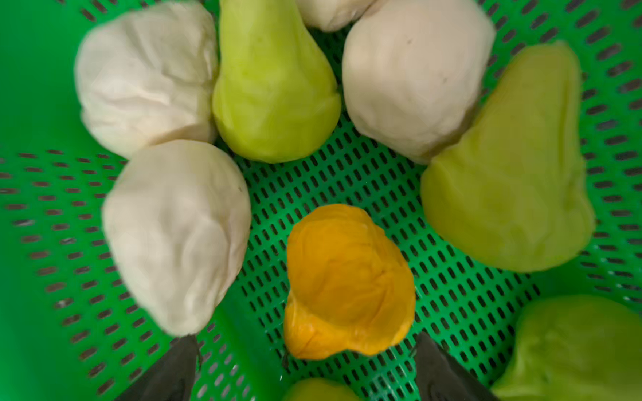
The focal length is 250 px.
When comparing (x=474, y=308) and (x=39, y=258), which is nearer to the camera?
(x=39, y=258)

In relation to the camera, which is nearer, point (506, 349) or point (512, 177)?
point (512, 177)

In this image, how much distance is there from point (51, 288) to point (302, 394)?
134 millimetres

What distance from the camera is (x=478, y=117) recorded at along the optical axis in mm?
114

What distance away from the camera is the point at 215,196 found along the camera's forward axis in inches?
4.23

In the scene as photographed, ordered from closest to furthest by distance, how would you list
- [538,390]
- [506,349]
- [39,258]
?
[39,258]
[538,390]
[506,349]

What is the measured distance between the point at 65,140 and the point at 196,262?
0.103 meters

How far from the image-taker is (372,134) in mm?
135

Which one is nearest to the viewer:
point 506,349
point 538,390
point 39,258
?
point 39,258

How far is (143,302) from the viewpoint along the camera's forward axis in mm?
103

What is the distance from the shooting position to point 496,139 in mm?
106

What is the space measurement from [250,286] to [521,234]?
0.147 metres

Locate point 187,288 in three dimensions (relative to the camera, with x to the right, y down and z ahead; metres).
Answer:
(-0.060, 0.037, 0.105)

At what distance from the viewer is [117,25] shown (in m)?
0.105

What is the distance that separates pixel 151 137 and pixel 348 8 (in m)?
0.113

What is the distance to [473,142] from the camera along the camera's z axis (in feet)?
0.360

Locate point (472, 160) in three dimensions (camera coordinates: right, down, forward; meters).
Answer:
(0.063, -0.015, 0.109)

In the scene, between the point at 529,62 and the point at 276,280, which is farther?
the point at 276,280

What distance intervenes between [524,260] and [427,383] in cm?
6.2

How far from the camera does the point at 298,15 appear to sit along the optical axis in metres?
0.105

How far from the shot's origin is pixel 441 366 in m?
0.078

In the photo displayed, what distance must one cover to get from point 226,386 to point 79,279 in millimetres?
93

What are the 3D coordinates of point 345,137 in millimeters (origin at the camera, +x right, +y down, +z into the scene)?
(15, -38, 163)
